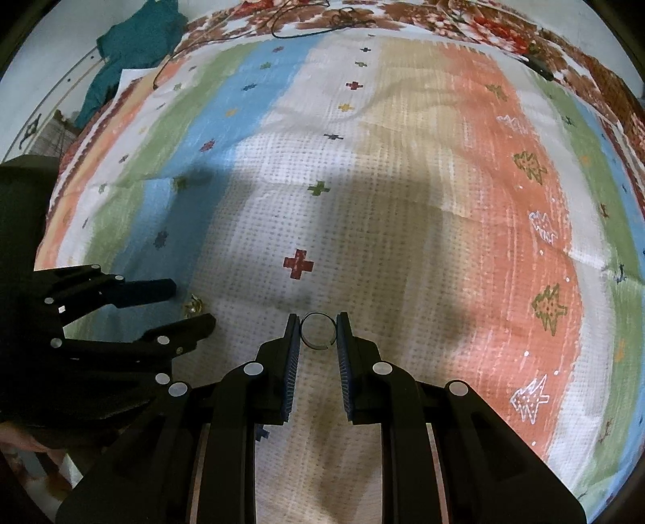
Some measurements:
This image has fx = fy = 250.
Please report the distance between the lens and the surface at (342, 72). 23.6 centimeters
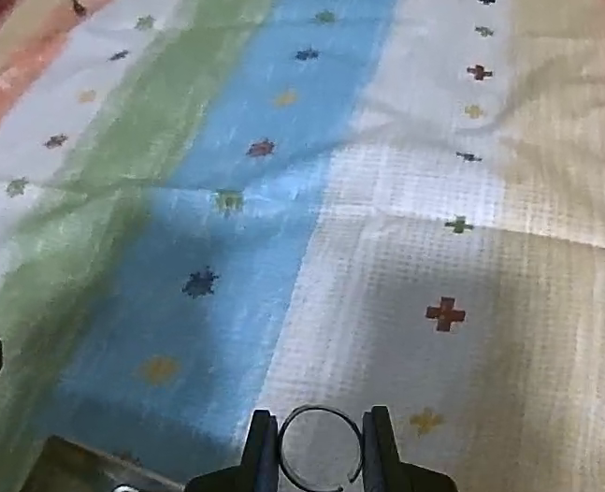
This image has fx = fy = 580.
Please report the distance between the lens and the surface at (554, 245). 29.5 centimeters
